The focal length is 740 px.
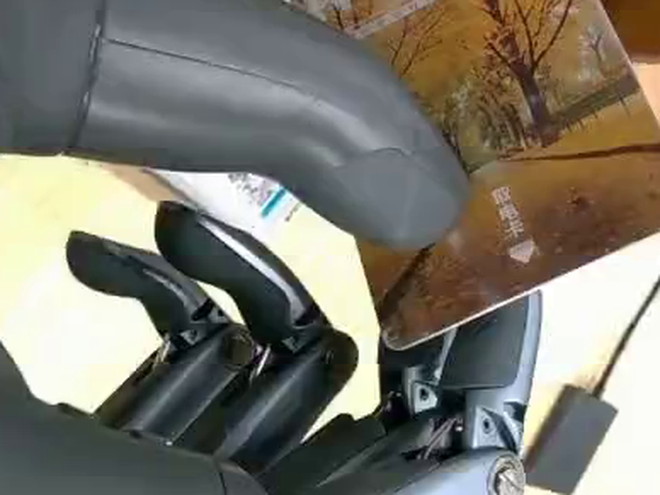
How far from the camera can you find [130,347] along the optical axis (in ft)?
0.94

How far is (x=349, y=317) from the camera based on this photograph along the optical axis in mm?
333

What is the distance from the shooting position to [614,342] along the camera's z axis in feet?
1.49

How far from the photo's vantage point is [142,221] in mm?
275
